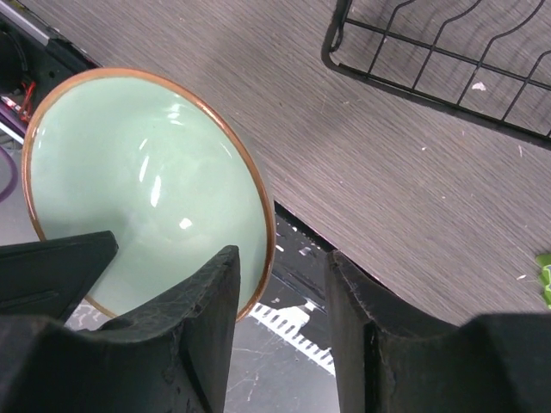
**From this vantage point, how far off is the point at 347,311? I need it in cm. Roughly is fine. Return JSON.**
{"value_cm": 9}

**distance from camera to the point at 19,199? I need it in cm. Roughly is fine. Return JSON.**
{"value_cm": 45}

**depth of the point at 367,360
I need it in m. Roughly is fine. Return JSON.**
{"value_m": 0.07}

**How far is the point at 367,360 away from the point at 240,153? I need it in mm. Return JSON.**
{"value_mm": 84}

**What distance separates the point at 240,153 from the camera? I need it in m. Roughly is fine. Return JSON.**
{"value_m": 0.13}

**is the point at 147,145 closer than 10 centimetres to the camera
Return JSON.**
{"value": false}

